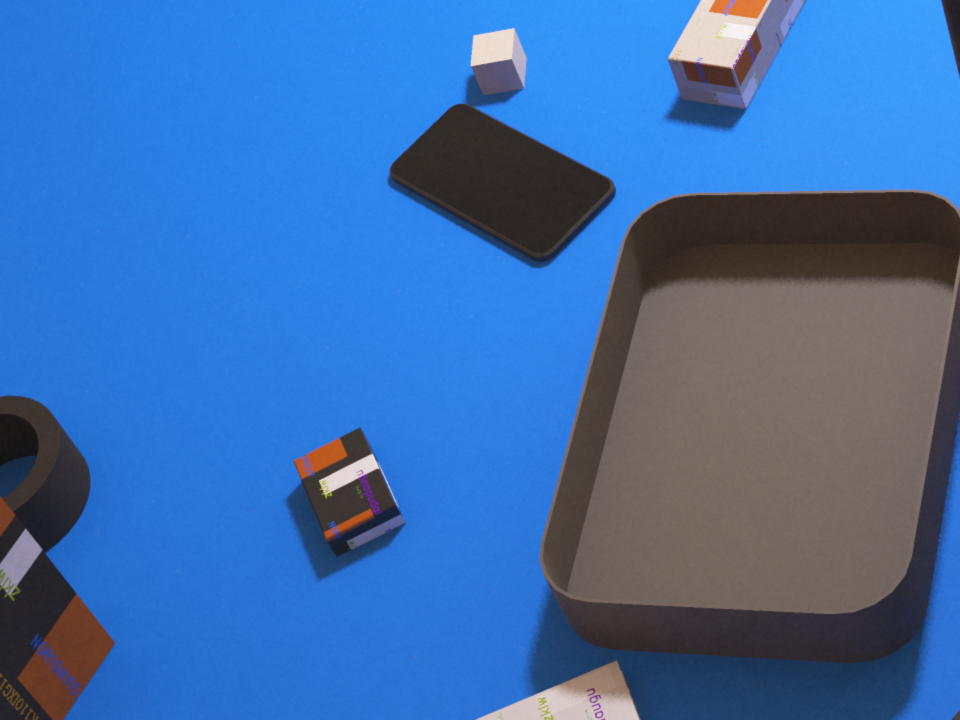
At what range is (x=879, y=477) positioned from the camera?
1.473 m

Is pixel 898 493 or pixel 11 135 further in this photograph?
pixel 11 135

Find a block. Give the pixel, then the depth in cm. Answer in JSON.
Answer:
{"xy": [498, 61], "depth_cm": 175.2}

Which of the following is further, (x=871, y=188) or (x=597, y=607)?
(x=871, y=188)

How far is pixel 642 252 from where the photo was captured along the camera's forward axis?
160.7cm

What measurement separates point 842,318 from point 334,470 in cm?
33.0

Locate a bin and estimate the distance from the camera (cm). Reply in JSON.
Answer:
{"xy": [765, 428], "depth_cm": 152.0}

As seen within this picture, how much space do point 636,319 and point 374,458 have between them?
18.9 cm

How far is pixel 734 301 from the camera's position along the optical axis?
1589 mm

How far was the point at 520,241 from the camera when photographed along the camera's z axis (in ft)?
5.479

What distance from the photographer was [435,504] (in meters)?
1.566

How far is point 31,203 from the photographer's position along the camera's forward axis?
1857 millimetres

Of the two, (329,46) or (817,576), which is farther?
(329,46)

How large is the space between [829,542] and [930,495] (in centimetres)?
7.1

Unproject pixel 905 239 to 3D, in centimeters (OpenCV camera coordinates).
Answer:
(26.6, -7.5, 157.2)

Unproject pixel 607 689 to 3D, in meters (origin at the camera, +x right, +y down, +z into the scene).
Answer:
(0.072, 0.187, 1.429)

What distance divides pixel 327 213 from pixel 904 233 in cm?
41.6

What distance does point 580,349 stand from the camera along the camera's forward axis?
160.7cm

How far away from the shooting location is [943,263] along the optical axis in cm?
155.6
